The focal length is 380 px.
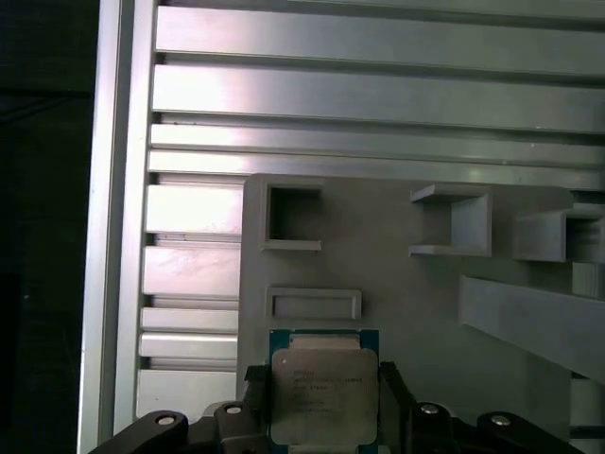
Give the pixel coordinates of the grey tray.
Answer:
(406, 303)

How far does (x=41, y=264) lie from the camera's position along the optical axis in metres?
1.06

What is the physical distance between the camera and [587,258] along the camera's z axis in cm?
21.6

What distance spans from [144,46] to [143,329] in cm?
18.6

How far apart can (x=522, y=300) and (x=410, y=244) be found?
0.249ft

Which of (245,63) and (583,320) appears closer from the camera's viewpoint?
(583,320)

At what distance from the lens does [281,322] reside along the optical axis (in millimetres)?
235

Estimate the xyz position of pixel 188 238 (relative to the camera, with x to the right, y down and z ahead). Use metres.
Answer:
(-0.073, 0.005, 0.246)

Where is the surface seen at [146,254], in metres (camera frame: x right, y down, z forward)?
(-0.100, 0.016, 0.243)

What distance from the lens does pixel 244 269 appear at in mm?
238

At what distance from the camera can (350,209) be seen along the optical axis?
0.24m

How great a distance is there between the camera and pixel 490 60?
253 mm

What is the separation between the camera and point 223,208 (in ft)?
0.81

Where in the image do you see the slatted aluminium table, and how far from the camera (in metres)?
(378,95), 0.251 metres

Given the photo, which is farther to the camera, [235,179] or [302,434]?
[235,179]

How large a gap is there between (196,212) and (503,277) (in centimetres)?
20.5

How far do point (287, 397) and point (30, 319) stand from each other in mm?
1199

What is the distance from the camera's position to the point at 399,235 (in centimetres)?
24.2
